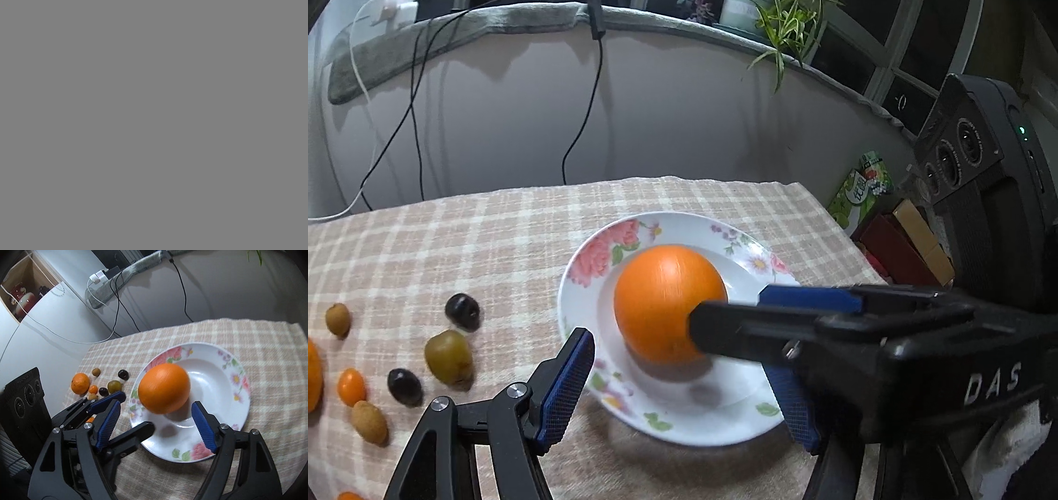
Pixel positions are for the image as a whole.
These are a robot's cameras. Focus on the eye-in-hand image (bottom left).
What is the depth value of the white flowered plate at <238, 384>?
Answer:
About 12.3 centimeters.
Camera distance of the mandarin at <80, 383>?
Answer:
About 31.1 centimeters.
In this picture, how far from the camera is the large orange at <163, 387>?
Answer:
I'd say 12.9 centimeters.
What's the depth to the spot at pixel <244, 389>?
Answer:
The depth is 11.4 centimeters.
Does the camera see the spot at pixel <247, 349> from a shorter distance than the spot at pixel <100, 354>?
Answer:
Yes
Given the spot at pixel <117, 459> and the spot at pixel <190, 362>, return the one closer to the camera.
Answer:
The spot at pixel <117, 459>, it seems.
